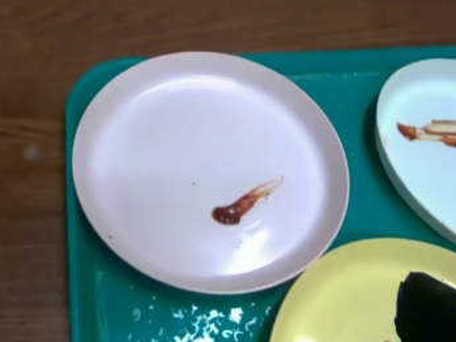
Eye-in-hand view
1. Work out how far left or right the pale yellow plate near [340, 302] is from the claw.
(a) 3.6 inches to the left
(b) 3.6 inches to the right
b
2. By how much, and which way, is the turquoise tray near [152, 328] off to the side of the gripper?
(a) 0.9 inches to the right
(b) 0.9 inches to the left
b
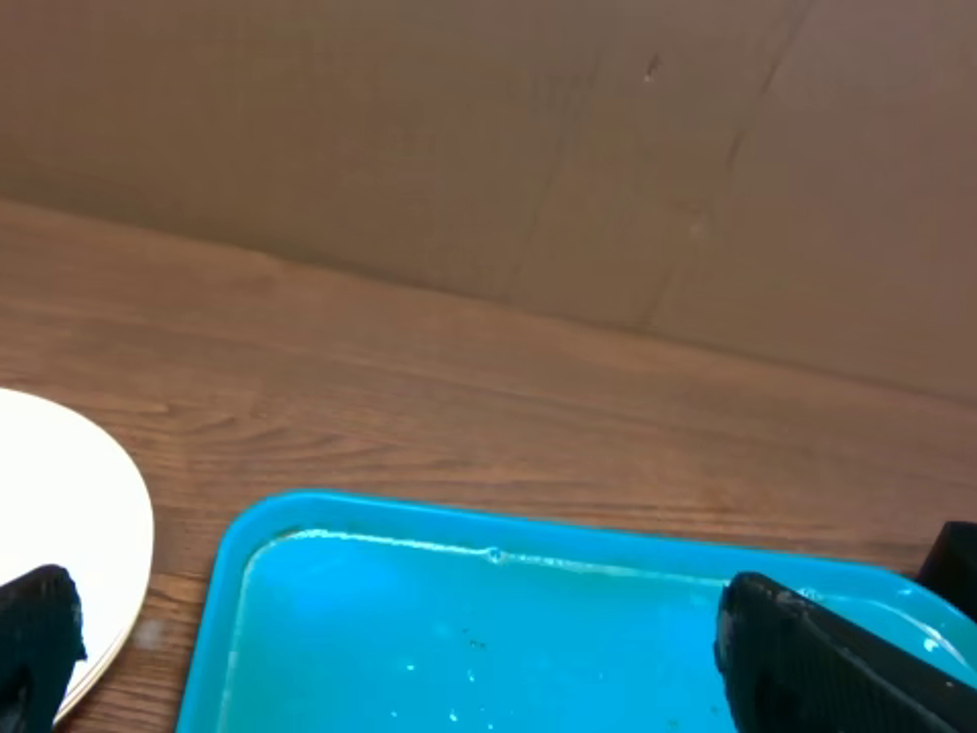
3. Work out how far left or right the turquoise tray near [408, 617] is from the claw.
0.2 inches to the right.
